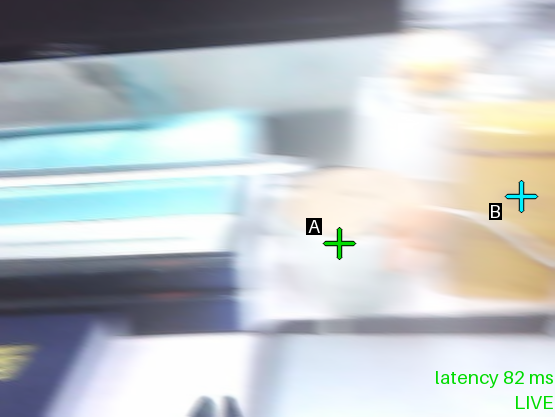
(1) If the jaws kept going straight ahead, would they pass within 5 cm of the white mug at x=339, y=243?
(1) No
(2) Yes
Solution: 1
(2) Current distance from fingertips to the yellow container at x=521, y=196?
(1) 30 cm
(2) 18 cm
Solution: 1
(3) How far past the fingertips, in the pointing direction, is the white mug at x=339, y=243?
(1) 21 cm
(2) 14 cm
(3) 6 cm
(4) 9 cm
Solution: 1
